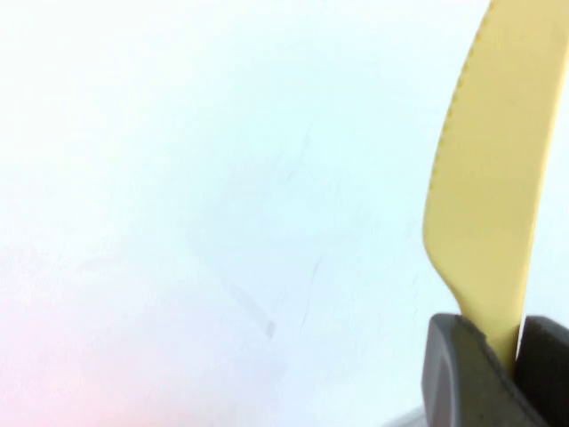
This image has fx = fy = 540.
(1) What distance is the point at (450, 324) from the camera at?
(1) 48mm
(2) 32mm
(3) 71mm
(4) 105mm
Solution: 4
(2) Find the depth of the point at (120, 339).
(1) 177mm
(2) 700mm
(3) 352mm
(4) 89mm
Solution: 3
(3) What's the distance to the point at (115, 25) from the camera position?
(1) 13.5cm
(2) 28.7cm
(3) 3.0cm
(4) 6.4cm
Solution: 2
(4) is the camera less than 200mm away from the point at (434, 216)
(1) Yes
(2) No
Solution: 1
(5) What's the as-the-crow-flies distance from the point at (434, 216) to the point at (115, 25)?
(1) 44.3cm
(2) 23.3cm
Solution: 2
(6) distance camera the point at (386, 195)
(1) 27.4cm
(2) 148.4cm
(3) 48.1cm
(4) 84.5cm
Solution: 3
